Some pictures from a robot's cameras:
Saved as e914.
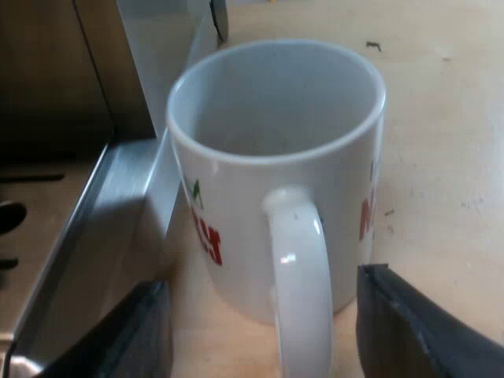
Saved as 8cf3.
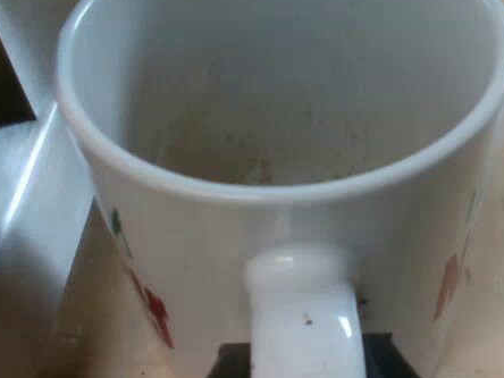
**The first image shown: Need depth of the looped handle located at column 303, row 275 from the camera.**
0.141 m

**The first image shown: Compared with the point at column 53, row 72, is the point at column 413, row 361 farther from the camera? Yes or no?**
no

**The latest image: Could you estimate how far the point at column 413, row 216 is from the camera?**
0.115 m

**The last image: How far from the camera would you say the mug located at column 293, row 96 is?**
0.174 m

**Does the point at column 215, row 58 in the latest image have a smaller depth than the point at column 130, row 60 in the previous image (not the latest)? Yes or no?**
yes

